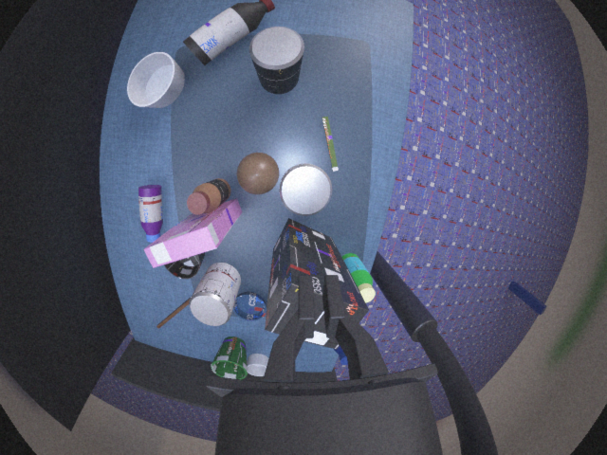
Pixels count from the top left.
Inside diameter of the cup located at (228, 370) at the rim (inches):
3.0 inches
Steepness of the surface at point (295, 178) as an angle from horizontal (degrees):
0°
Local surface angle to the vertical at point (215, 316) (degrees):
90°
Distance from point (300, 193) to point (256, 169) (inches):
3.2 inches
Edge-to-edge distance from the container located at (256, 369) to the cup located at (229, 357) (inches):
0.8 inches
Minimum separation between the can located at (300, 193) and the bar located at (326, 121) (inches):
0.6 inches
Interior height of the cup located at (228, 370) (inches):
3.3 inches
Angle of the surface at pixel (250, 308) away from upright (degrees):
89°
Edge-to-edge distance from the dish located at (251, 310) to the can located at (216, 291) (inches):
0.3 inches
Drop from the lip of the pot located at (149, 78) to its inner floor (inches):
2.0 inches
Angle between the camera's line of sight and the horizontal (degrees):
71°
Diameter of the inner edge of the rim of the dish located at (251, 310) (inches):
2.6 inches
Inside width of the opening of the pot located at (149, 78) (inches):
3.7 inches
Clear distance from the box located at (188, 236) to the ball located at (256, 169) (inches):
1.1 inches
